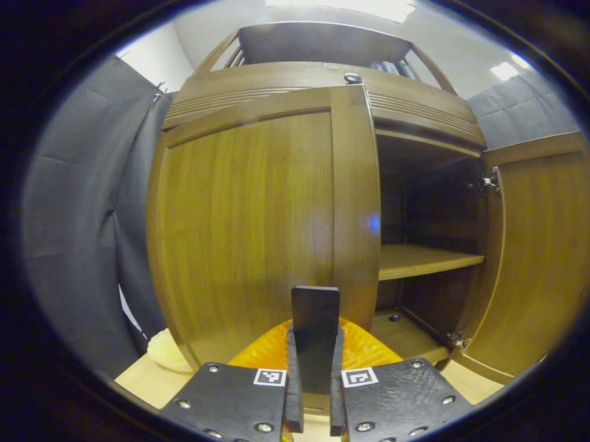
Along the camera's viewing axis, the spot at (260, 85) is 24 cm out.
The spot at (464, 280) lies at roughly 29 cm from the camera.
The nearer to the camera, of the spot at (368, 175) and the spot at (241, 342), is the spot at (368, 175).
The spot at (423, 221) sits 49 cm from the camera.
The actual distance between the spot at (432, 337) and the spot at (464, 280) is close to 20 cm.
